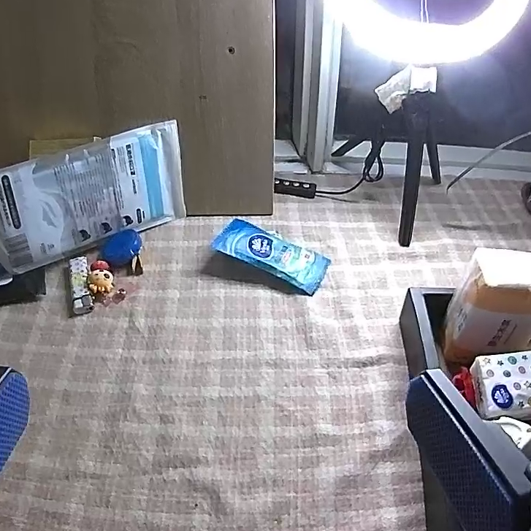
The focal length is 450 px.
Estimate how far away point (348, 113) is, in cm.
62.1
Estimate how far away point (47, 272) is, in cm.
50.6
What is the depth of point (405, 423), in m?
0.34
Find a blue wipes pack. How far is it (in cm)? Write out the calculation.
Position in the image: (248, 243)
Edge pixels: (222, 230), (323, 278)
Size in the image = √((323 − 222)² + (278 − 230)²) = 112 px
True size ≈ 12.4 cm
Distance = focal length × true size / size in the image = 450 × 12.4 / 112 = 49.8 cm
